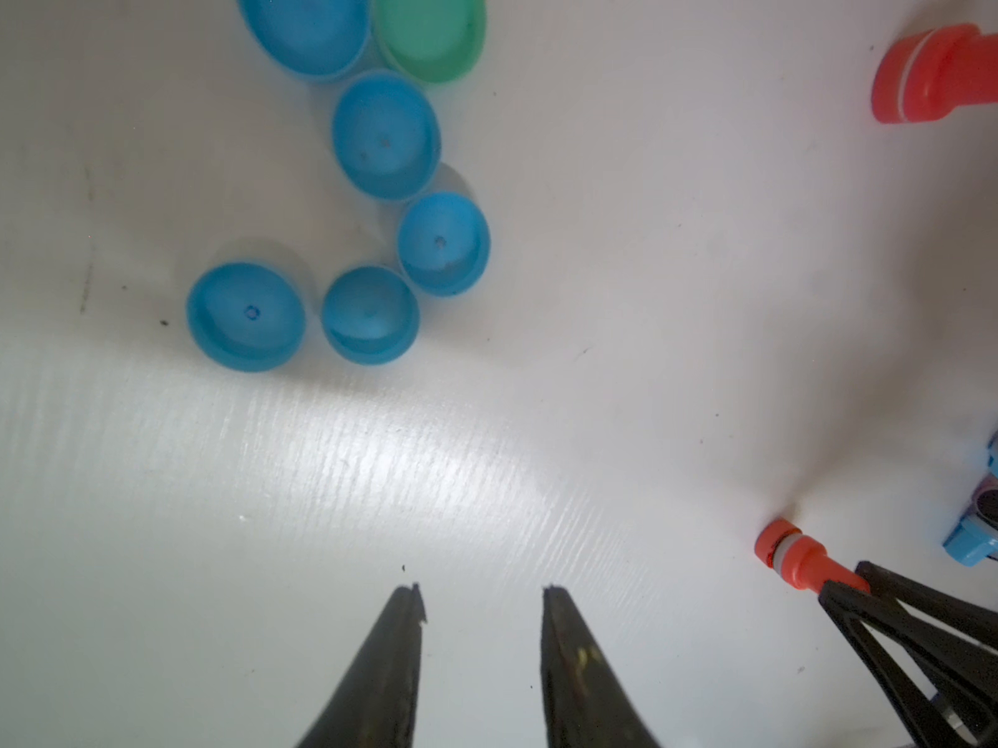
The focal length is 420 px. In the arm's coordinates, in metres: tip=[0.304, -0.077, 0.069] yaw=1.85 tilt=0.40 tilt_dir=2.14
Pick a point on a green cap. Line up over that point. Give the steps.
Green cap: pixel (431, 38)
Spot straight below the gripper: (421, 471)
Gap right in the image ≈ 0.007 m
Gap up in the image ≈ 0.116 m
Image right, in the arm's axes = (cos(yaw), sin(yaw)) = (cos(1.85), sin(1.85)) = (-0.276, 0.961)
Image up, in the arm's axes = (-sin(yaw), cos(yaw)) = (-0.961, -0.276)
Move = gap right · image right + gap up · image up = 0.007 · (-0.276, 0.961) + 0.116 · (-0.961, -0.276) = (-0.113, -0.025) m
New position = tip + move = (0.304, -0.077) + (-0.113, -0.025) = (0.191, -0.102) m
Distance to move = √((-0.113)² + (-0.025)²) = 0.116 m
Lined up already (within 0.02 m)? 0.116 ≥ 0.02, so no
